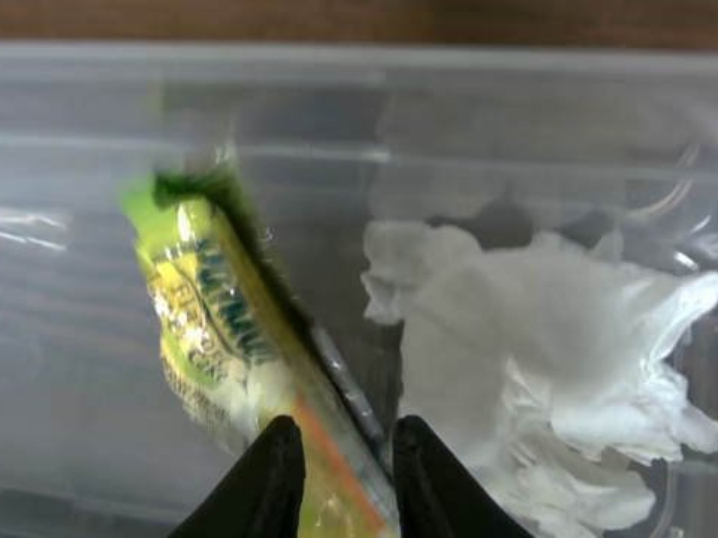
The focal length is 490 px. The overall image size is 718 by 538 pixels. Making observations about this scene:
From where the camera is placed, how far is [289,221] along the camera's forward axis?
6.80 inches

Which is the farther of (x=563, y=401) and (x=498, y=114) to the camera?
(x=498, y=114)

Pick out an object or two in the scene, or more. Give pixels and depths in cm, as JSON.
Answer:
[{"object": "yellow-green wrapper", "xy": [211, 313], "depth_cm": 12.2}, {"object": "white napkin", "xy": [563, 372], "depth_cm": 12.2}]

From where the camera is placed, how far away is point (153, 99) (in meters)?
0.182

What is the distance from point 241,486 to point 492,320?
0.275 feet

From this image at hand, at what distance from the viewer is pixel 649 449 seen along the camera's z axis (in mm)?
131

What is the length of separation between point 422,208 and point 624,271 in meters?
0.065

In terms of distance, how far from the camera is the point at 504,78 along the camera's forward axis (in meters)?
0.170

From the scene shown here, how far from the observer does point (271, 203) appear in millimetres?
174

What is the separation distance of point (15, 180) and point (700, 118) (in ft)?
0.814

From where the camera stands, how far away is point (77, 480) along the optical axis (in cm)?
17.5

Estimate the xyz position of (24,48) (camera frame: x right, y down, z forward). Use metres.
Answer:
(-0.135, -0.089, 0.189)

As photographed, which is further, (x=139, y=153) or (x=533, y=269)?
(x=139, y=153)

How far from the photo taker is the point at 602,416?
122mm

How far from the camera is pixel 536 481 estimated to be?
12.9cm

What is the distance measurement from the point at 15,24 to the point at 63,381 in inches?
5.76

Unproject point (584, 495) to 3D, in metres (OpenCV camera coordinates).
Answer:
(0.059, 0.060, 0.129)

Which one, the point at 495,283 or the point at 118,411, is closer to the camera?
the point at 495,283
